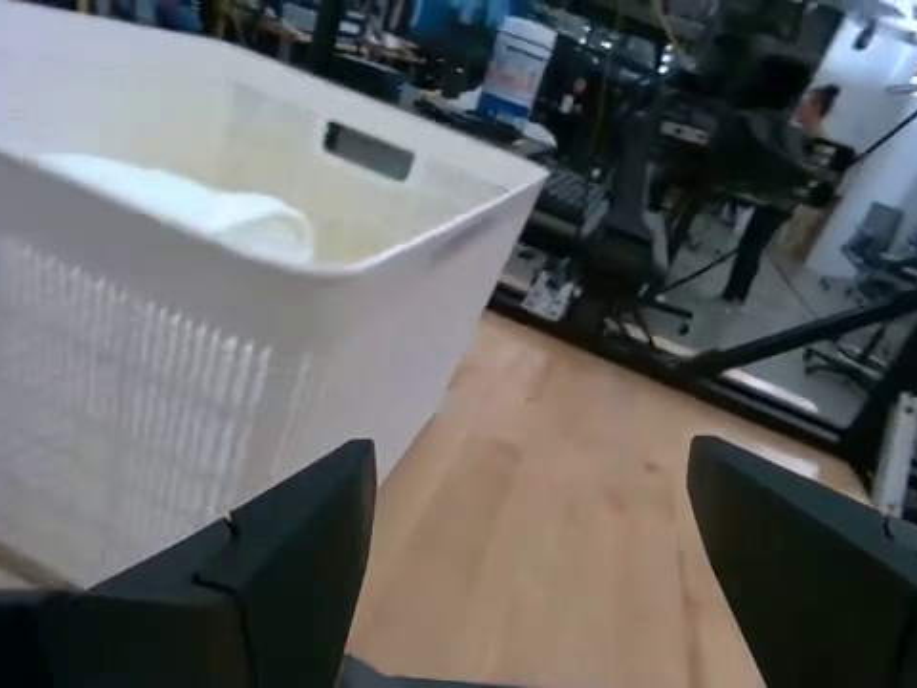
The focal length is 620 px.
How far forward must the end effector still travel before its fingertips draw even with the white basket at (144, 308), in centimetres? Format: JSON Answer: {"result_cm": 6.1}
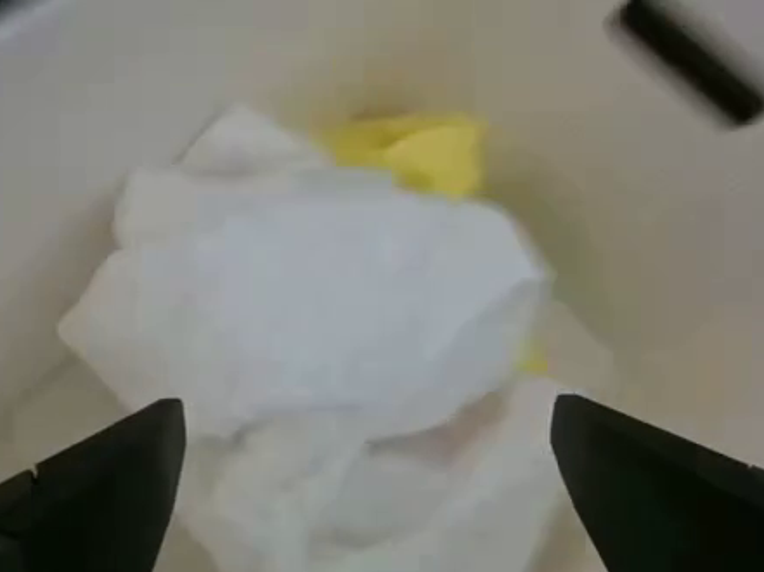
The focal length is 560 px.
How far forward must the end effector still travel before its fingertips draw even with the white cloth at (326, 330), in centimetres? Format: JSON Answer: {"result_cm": 9.5}
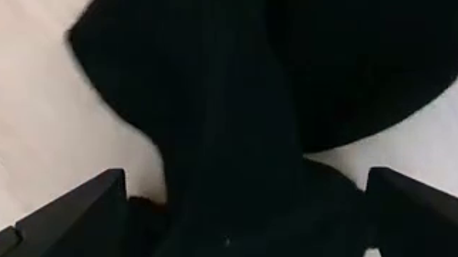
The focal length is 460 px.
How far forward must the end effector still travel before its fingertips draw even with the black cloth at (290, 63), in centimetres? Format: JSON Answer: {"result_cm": 5.6}
